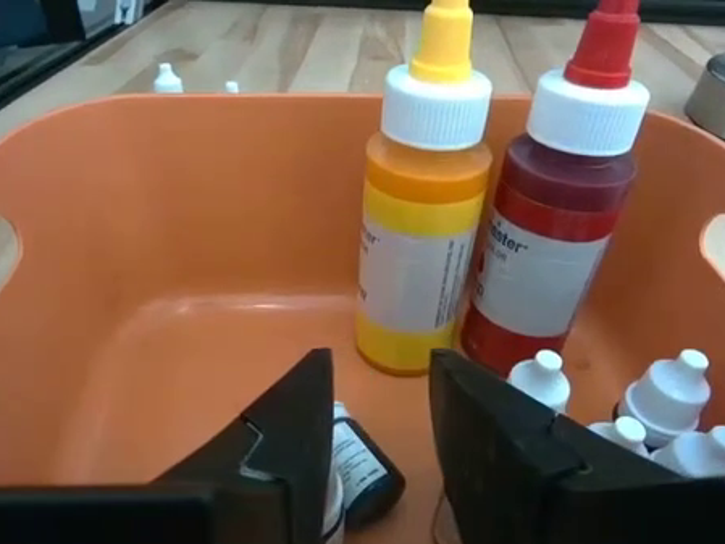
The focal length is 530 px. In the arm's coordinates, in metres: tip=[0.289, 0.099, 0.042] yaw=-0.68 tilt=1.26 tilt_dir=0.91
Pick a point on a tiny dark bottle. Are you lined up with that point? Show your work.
Tiny dark bottle: at (365, 465)
Where the gripper would land, going straight down: (388, 474)
Offset right in the picture ≈ -0.006 m
Offset up in the picture ≈ 0.001 m
Picture right, in the arm's axes = (cos(yaw), sin(yaw)) = (cos(-0.68), sin(-0.68)) = (0.778, -0.629)
Picture up, in the arm's axes = (-sin(yaw), cos(yaw)) = (0.629, 0.778)
Move = offset right × picture right + offset up × picture up = -0.006 × (0.778, -0.629) + 0.001 × (0.629, 0.778) = (-0.004, 0.005) m
Goal = tip + move = (0.289, 0.099) + (-0.004, 0.005) = (0.285, 0.104) m
Length of the move = √((-0.004)² + 0.005²) = 0.006 m
Lined up (within 0.02 m)? 0.006 < 0.02, so yes
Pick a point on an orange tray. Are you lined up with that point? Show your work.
Orange tray: at (150, 210)
Where the gripper would land, going straight down: (388, 474)
Offset right in the picture ≈ -0.078 m
Offset up in the picture ≈ 0.085 m
Picture right, in the arm's axes = (cos(yaw), sin(yaw)) = (cos(-0.68), sin(-0.68)) = (0.778, -0.629)
Picture up, in the arm's axes = (-sin(yaw), cos(yaw)) = (0.629, 0.778)
Move = offset right × picture right + offset up × picture up = -0.078 × (0.778, -0.629) + 0.085 × (0.629, 0.778) = (-0.007, 0.115) m
Goal = tip + move = (0.289, 0.099) + (-0.007, 0.115) = (0.282, 0.214) m
Length of the move = √((-0.007)² + 0.115²) = 0.115 m
Lined up (within 0.02 m)? 0.115 ≥ 0.02, so no
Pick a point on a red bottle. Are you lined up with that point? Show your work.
Red bottle: at (556, 226)
Where the gripper would land, going straight down: (388, 474)
Offset right in the picture ≈ 0.047 m
Offset up in the picture ≈ 0.047 m
Picture right, in the arm's axes = (cos(yaw), sin(yaw)) = (cos(-0.68), sin(-0.68)) = (0.778, -0.629)
Picture up, in the arm's axes = (-sin(yaw), cos(yaw)) = (0.629, 0.778)
Move = offset right × picture right + offset up × picture up = 0.047 × (0.778, -0.629) + 0.047 × (0.629, 0.778) = (0.066, 0.007) m
Goal = tip + move = (0.289, 0.099) + (0.066, 0.007) = (0.355, 0.106) m
Length of the move = √(0.066² + 0.007²) = 0.066 m
Lined up (within 0.02 m)? 0.066 ≥ 0.02, so no
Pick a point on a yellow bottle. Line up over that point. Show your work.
Yellow bottle: at (423, 226)
Where the gripper would land, going straight down: (388, 474)
Offset right in the picture ≈ 0.011 m
Offset up in the picture ≈ 0.047 m
Picture right, in the arm's axes = (cos(yaw), sin(yaw)) = (cos(-0.68), sin(-0.68)) = (0.778, -0.629)
Picture up, in the arm's axes = (-sin(yaw), cos(yaw)) = (0.629, 0.778)
Move = offset right × picture right + offset up × picture up = 0.011 × (0.778, -0.629) + 0.047 × (0.629, 0.778) = (0.038, 0.030) m
Goal = tip + move = (0.289, 0.099) + (0.038, 0.030) = (0.327, 0.129) m
Length of the move = √(0.038² + 0.030²) = 0.048 m
Already lined up (within 0.02 m)? 0.048 ≥ 0.02, so no
